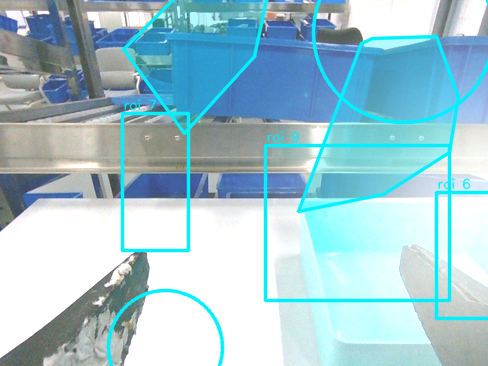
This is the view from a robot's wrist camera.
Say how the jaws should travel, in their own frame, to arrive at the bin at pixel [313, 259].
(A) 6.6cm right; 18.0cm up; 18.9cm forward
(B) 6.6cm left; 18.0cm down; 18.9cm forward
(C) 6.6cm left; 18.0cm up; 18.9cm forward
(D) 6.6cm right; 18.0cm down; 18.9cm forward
D
